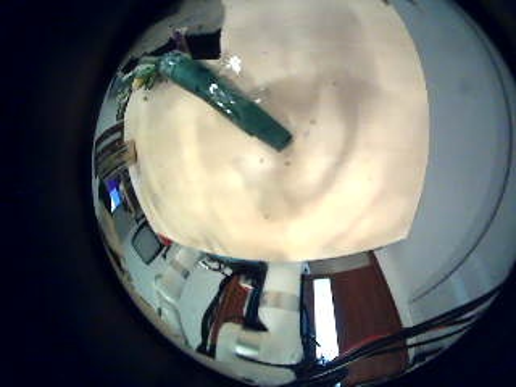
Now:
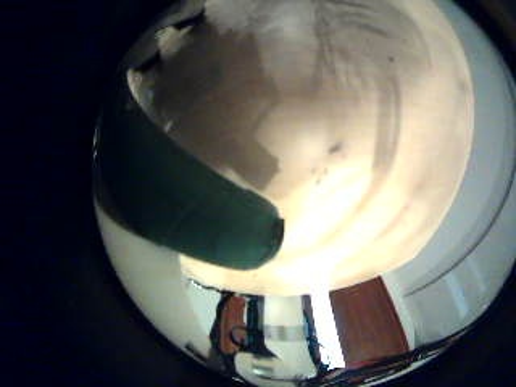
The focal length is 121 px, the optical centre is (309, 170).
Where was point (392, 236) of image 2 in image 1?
[359, 186]
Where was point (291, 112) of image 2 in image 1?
[299, 115]
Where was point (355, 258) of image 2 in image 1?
[336, 202]
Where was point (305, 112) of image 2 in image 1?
[304, 115]
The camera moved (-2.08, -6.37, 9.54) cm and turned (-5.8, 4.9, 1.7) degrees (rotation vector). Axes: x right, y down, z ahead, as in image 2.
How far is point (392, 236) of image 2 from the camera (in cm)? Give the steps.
Same point in image 1: (359, 186)
Lens distortion: too large to triangulate
Depth by eye ≈ 9.9 cm
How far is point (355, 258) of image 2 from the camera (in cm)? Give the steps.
Same point in image 1: (336, 202)
Lens distortion: too large to triangulate
Depth by eye ≈ 10.8 cm
